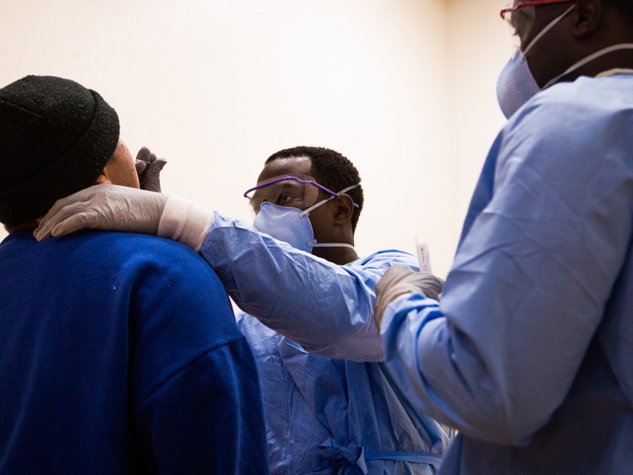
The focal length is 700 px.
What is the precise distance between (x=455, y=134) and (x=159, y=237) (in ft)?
10.8

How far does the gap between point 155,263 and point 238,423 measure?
0.26m

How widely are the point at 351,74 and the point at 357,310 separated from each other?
2.32 m

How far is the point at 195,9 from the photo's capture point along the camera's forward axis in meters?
2.83

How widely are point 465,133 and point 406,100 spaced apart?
0.48 m

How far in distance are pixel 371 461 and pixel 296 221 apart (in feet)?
2.23

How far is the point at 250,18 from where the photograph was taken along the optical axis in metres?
3.05

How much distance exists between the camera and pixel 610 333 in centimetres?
76

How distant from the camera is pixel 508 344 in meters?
0.71

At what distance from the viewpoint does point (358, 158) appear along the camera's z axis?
3.50 metres

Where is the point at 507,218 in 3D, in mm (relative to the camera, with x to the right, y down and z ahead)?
(207, -21, 747)

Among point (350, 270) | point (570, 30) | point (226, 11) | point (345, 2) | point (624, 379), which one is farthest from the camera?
point (345, 2)

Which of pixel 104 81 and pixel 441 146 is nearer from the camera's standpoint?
pixel 104 81

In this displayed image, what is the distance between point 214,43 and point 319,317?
6.00 ft

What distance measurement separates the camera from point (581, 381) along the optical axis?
0.78m

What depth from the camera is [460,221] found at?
4144 mm

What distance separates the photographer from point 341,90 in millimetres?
3474

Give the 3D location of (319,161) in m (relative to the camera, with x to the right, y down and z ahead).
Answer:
(0.01, -0.23, 2.06)

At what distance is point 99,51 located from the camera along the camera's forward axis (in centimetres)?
249

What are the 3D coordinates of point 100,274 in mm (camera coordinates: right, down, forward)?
(-307, 52, 1003)

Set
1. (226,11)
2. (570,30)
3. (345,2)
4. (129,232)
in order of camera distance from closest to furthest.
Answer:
(570,30)
(129,232)
(226,11)
(345,2)

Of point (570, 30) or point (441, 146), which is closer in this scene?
point (570, 30)

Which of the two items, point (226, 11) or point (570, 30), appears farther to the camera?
point (226, 11)
